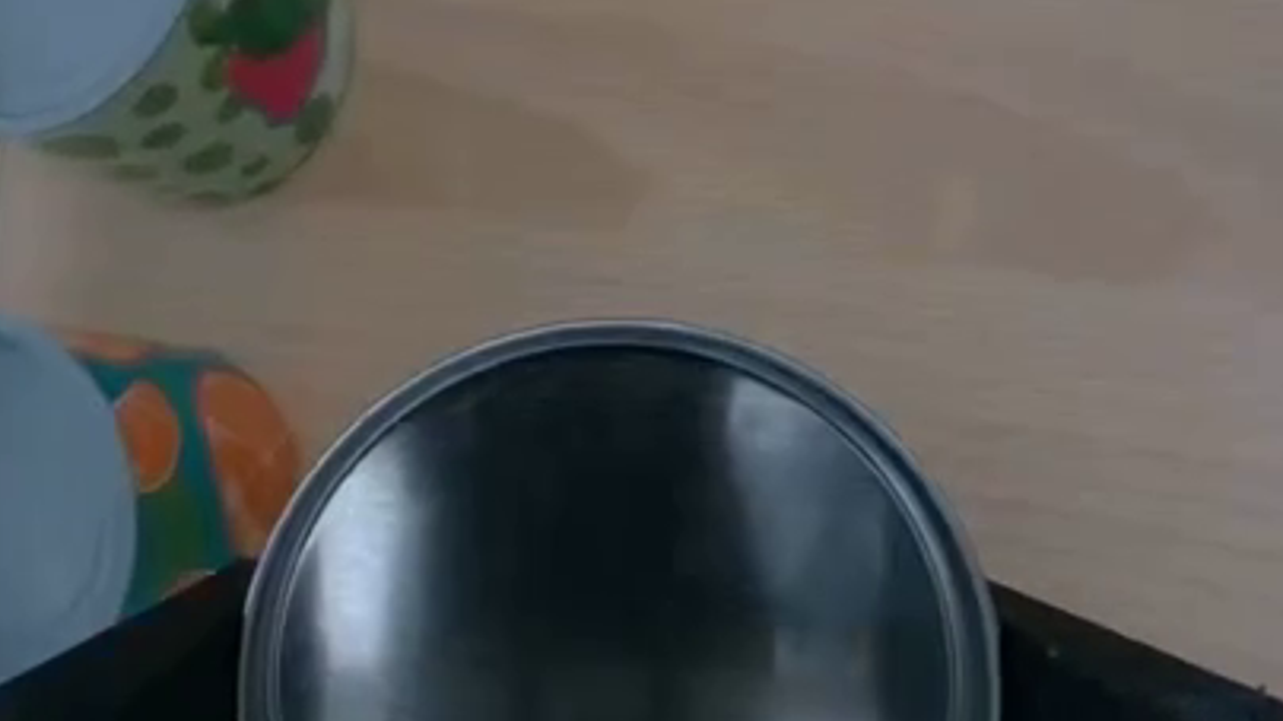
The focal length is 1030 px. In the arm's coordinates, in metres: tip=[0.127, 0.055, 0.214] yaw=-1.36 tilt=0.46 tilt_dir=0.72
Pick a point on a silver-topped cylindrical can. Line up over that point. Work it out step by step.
Silver-topped cylindrical can: at (614, 627)
Where the gripper would land: (622, 622)
Gap right in the image ~ 0.003 m
Gap up in the image ~ 0.003 m
Image right, in the arm's axes = (cos(yaw), sin(yaw)) = (cos(-1.36), sin(-1.36)) = (0.209, -0.978)
Image up, in the arm's axes = (-sin(yaw), cos(yaw)) = (0.978, 0.209)
Move = gap right * image right + gap up * image up = 0.003 * (0.209, -0.978) + 0.003 * (0.978, 0.209) = (0.004, -0.002) m
Target = tip + move = (0.127, 0.055) + (0.004, -0.002) = (0.131, 0.053) m
Length of the move = sqrt(0.004**2 + (-0.002)**2) = 0.004 m
Lined up before the move (within 0.02 m)? 0.004 < 0.02, so yes
